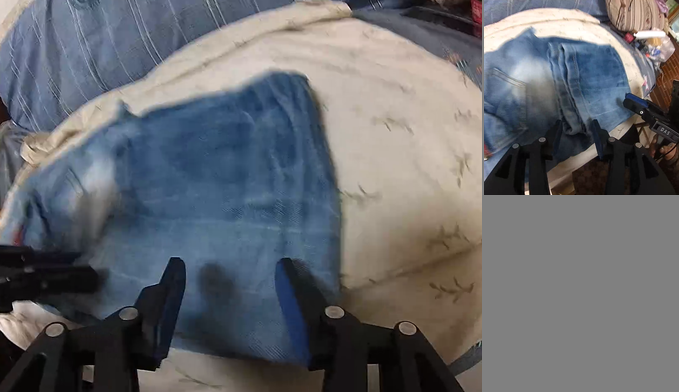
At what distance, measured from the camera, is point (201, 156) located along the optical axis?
178mm

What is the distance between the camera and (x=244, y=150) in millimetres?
167

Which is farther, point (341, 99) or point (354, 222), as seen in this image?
point (341, 99)

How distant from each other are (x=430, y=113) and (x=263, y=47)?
0.689 feet

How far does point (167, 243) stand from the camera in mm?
163

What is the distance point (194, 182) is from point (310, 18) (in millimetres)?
280

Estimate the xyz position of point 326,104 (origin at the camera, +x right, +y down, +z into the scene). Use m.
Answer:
(0.063, -0.066, 0.173)

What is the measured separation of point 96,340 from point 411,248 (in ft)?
0.45

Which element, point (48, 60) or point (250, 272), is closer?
point (250, 272)

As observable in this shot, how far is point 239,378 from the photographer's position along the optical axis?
0.11 metres

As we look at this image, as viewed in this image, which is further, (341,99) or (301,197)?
(341,99)

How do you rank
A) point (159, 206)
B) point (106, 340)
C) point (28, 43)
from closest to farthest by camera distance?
point (106, 340), point (159, 206), point (28, 43)

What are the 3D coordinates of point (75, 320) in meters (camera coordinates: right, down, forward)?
(-0.130, 0.099, 0.156)

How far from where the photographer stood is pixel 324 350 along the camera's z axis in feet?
0.21

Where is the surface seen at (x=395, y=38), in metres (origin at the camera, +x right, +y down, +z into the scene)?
(0.168, -0.166, 0.200)

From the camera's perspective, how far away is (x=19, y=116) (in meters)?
0.56

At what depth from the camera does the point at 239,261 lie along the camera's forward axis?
13.7cm

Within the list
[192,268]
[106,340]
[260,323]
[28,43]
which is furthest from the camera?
[28,43]

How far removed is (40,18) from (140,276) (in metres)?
0.73

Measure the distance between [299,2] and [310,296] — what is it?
0.45 m

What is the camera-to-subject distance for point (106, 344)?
2.34 inches

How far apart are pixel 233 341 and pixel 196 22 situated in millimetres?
507

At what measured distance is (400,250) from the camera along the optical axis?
0.357 feet
